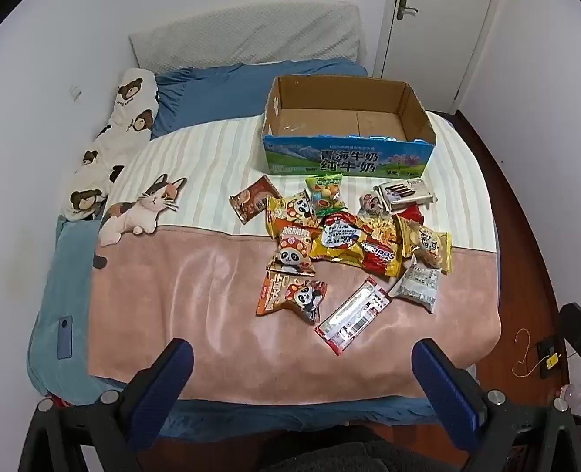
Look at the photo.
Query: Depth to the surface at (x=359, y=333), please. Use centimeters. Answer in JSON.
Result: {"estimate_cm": 41.0}
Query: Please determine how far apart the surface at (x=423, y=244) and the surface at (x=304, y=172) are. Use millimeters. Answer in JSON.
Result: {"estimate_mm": 272}
